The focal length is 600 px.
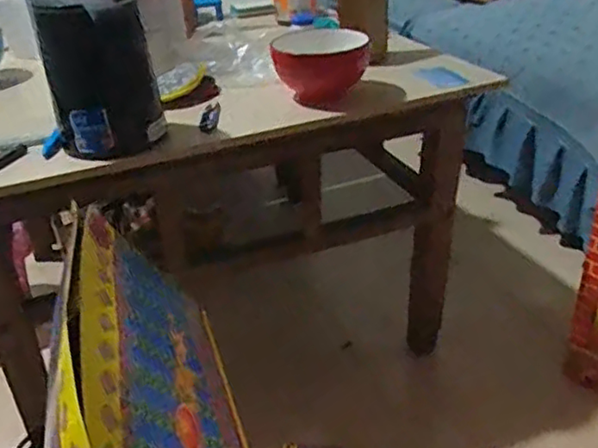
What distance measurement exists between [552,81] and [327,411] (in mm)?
826

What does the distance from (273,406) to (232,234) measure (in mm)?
307

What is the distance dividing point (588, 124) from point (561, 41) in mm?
216

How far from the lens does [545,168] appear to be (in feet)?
4.364

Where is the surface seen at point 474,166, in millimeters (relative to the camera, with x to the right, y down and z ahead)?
(483, -158, 1660)

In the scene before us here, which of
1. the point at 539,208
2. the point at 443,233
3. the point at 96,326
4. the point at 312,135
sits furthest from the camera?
the point at 539,208

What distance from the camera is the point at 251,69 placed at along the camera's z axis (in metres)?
0.922

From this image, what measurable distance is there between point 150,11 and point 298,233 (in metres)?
0.413

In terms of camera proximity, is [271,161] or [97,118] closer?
[97,118]

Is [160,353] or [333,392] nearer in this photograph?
[160,353]

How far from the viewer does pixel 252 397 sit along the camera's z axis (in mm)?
976

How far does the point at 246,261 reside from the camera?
3.017 feet

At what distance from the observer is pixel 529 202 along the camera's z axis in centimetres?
142.3

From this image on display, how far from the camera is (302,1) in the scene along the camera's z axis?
3.870 ft

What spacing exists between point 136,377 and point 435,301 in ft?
2.716

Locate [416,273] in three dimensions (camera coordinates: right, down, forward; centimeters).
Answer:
(21.0, 8.8, 107.3)

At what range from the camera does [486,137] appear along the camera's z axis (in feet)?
4.897

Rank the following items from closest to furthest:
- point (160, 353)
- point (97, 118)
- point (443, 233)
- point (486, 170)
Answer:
point (160, 353) < point (97, 118) < point (443, 233) < point (486, 170)

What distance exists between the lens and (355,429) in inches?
41.14

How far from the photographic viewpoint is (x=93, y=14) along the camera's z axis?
2.115 feet

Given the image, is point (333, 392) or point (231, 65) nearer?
point (231, 65)

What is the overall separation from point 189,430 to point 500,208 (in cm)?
151.4

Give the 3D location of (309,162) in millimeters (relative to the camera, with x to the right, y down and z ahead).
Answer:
(15, -88, 860)
